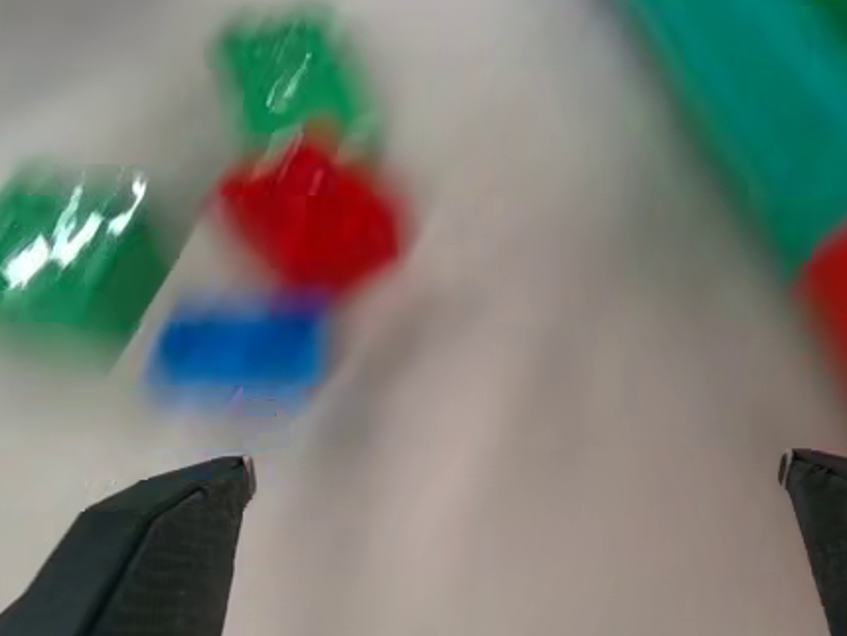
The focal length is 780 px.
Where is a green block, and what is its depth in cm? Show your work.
Pixel: (287, 66)
Edge pixels: (238, 106), (357, 64)
Size in pixels = √((357 − 238)² + (106 − 64)²) = 126 px
True size ≈ 3.3 cm
Depth = focal length × true size / size in pixels = 780 × 3.3 / 126 = 20.4 cm
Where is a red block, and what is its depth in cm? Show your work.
Pixel: (312, 214)
Edge pixels: (269, 160), (368, 278)
Size in pixels = √((368 − 269)² + (278 − 160)²) = 154 px
True size ≈ 3.3 cm
Depth = focal length × true size / size in pixels = 780 × 3.3 / 154 = 16.7 cm
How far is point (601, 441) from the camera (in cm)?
16.2
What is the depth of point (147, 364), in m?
0.172
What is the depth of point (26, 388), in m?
0.173
